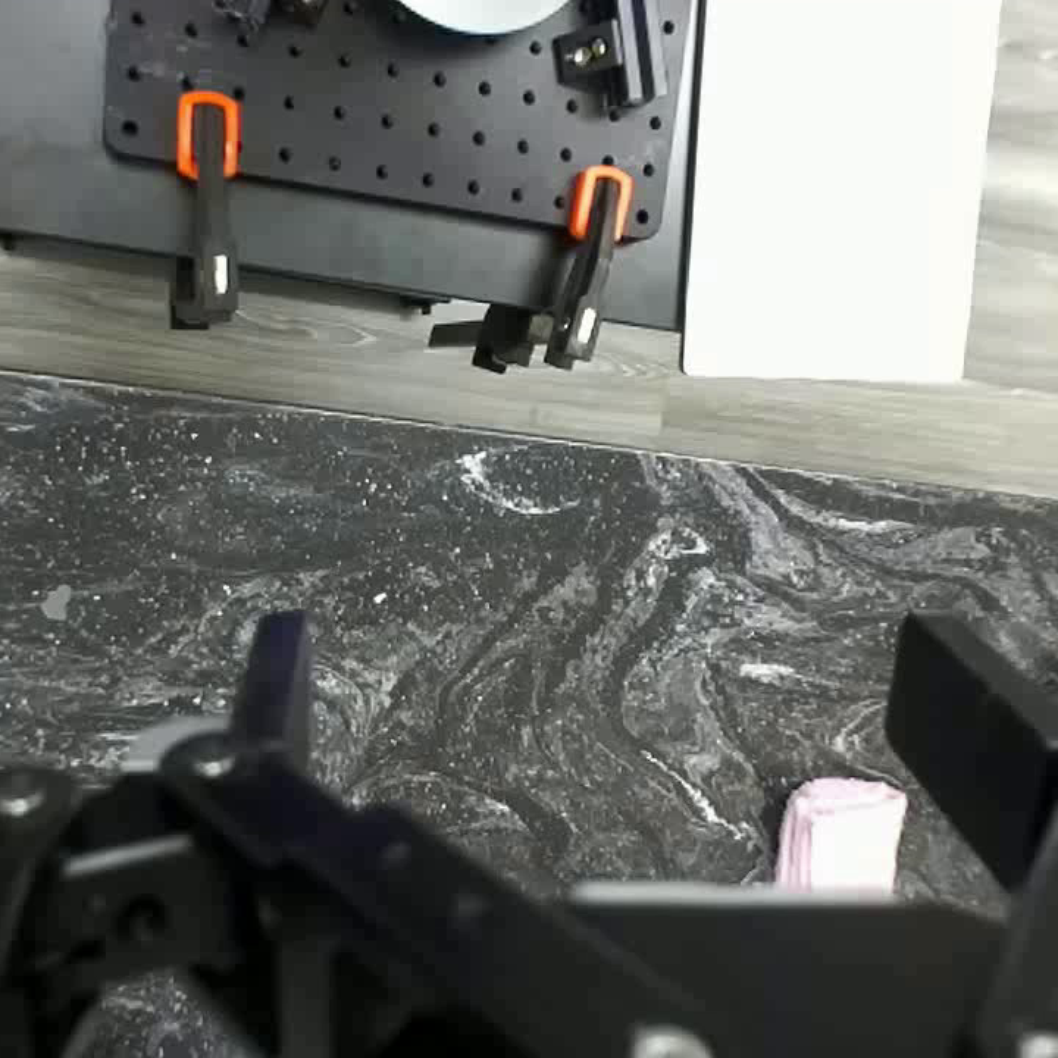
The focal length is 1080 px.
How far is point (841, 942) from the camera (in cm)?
9.1
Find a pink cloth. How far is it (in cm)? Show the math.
Position in the image: (841, 825)
Opposite edges: (782, 829), (899, 843)
Size in pixels = sqrt((899 - 782)**2 + (843 - 829)**2) = 118 px
Real size ~ 7.1 cm
Distance = focal length * real size / size in pixels = 1080 * 7.1 / 118 = 65.0 cm
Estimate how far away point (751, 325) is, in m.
0.64
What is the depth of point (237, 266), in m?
0.55
